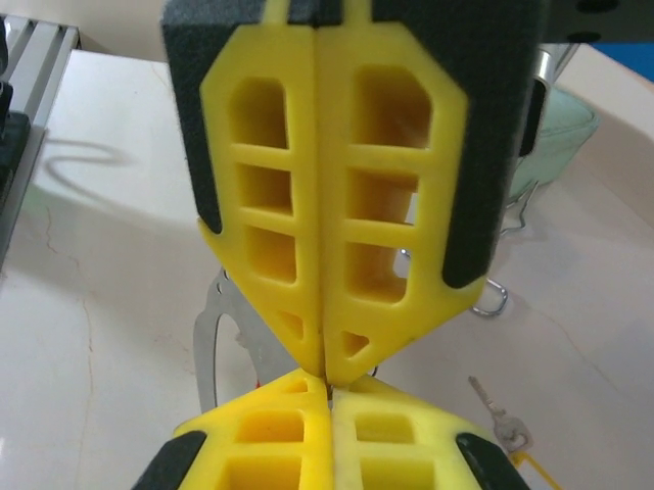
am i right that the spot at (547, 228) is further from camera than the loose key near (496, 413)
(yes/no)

Yes

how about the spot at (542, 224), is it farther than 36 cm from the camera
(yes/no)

Yes

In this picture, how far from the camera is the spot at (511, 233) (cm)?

About 42.7 cm

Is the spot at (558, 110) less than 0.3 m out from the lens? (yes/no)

No

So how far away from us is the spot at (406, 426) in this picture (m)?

About 0.071 m

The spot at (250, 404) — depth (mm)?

About 73 mm

